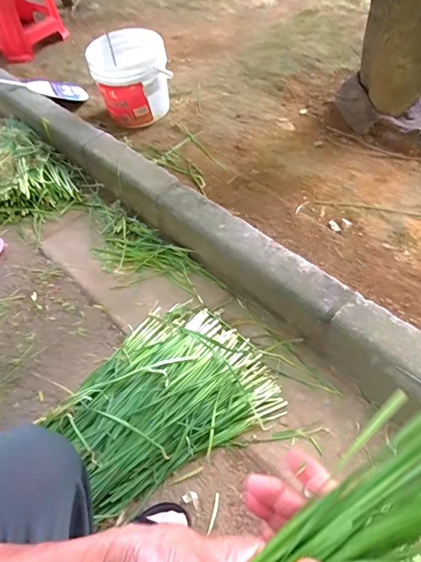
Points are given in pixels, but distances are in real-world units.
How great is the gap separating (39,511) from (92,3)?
221.2 cm

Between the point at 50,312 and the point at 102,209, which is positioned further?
the point at 102,209

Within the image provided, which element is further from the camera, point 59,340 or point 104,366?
point 59,340

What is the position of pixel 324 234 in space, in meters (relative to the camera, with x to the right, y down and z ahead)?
(0.280, -0.114, 1.038)

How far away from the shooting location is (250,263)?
0.918 metres

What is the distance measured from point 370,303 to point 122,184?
0.693 m

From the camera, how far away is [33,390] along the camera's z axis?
0.847 metres

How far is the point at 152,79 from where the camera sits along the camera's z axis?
4.083ft

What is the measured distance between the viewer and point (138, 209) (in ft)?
3.642

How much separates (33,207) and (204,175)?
493mm

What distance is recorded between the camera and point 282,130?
1.283m

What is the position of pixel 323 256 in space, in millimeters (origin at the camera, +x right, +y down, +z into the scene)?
(267, -58, 999)

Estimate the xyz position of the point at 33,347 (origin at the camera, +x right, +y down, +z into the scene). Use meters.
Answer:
(-0.382, 0.143, 0.906)

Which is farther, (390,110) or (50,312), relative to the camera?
(390,110)

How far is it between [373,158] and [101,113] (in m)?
0.911

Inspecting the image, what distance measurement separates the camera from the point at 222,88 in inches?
58.00

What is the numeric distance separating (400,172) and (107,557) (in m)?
1.183

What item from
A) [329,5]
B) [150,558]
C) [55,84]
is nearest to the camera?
[150,558]

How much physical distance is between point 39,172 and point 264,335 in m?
0.816

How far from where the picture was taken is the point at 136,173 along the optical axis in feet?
3.649

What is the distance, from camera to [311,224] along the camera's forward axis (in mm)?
1061

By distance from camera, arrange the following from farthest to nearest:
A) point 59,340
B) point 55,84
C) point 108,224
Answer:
1. point 55,84
2. point 108,224
3. point 59,340

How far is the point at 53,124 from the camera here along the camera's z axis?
4.155 feet
